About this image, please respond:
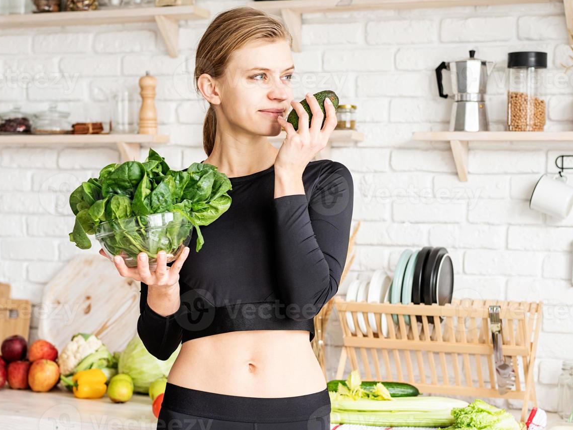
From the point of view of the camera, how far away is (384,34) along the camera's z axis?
2593 millimetres

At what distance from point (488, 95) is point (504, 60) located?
109 millimetres

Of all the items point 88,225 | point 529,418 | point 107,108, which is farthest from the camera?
point 107,108

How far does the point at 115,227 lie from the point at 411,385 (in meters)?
1.25

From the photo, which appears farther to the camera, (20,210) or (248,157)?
(20,210)

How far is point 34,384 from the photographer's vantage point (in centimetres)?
257

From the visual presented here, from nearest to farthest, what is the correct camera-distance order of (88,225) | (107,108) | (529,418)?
(88,225), (529,418), (107,108)

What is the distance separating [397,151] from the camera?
2590 mm

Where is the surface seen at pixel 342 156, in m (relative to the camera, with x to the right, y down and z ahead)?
(0.17, -0.18, 2.66)

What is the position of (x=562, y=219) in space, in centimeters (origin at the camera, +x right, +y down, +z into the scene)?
(78, 1, 243)

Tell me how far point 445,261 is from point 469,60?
1.88 feet

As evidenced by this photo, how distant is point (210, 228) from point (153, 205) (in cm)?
23

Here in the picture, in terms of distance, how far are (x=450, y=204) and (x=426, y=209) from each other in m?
0.07

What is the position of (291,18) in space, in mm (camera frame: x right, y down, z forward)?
(16, -594, 2601)

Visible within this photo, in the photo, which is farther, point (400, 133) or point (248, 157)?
point (400, 133)

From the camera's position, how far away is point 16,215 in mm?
3016

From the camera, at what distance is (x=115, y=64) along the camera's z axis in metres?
2.88

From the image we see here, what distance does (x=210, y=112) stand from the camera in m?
1.74

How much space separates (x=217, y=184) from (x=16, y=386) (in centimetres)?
147

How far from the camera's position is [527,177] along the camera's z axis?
2465 millimetres

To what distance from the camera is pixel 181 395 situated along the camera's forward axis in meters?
1.54

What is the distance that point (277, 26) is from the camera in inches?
61.9
